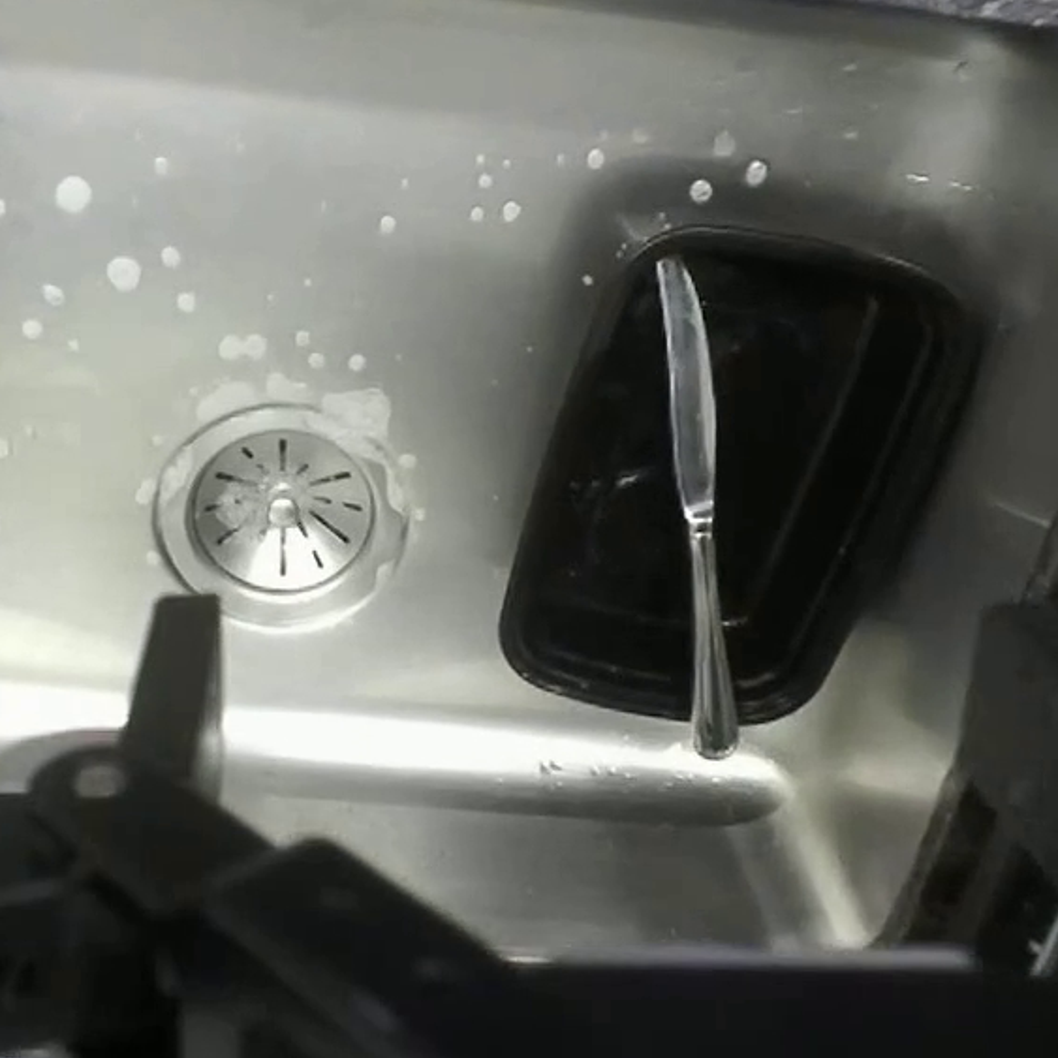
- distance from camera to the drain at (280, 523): 0.639 metres
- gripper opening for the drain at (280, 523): 0.108 metres
